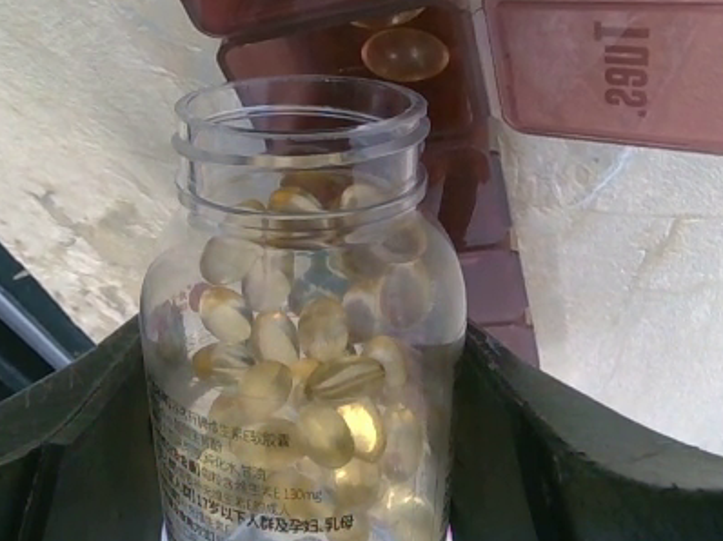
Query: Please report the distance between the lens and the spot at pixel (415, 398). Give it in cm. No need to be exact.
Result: 10 cm
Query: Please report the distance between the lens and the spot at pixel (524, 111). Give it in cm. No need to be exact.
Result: 11 cm
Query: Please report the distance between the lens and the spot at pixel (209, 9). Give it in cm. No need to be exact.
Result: 10 cm
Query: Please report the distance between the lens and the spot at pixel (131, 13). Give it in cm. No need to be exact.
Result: 13 cm
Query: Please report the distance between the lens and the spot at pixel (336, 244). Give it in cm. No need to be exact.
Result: 9 cm
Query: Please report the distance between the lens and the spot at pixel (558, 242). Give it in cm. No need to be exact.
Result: 17 cm
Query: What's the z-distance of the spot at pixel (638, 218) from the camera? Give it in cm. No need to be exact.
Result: 16 cm
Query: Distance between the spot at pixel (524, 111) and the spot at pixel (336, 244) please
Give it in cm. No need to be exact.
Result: 4 cm
